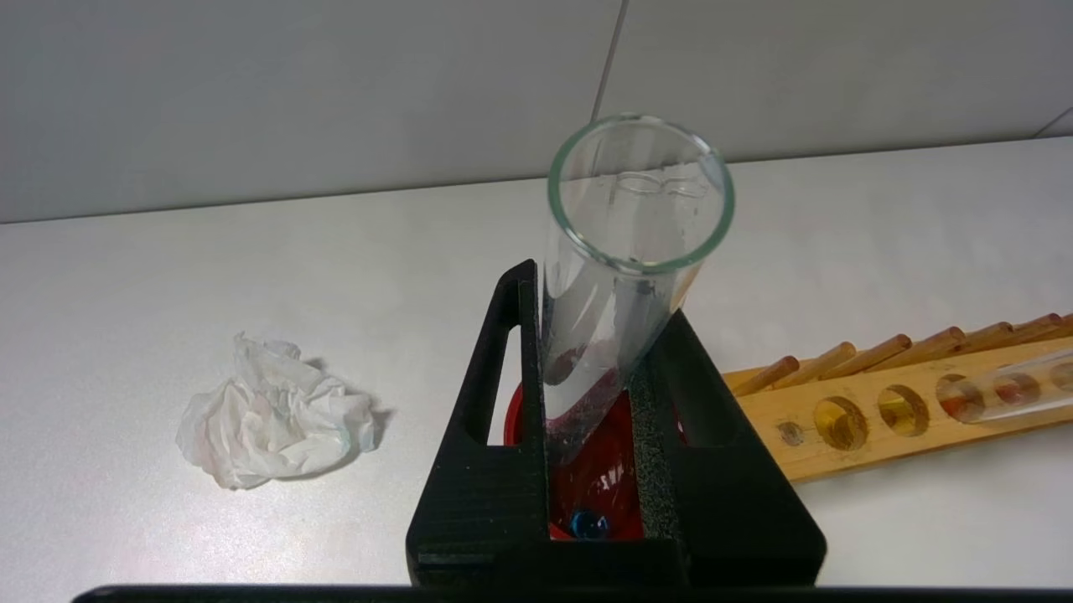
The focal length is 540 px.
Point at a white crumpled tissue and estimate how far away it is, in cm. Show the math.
Position in the image: (272, 413)
Edge pixels: (239, 489), (319, 369)
Apparent span = sqrt((319 - 239)^2 + (489 - 369)^2) = 144 px
Real span: about 7.2 cm
Distance from the camera = focal length * real span / apparent span = 540 * 7.2 / 144 = 27.0 cm
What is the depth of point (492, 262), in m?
0.339
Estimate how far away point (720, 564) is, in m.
0.065
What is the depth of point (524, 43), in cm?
27.6
